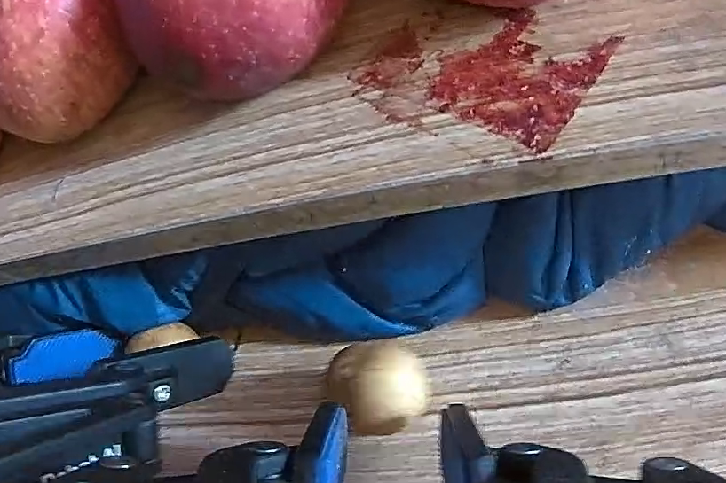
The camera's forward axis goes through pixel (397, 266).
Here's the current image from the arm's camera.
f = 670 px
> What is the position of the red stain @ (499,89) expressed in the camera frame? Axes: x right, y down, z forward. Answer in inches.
(1.0, -1.6, 6.1)
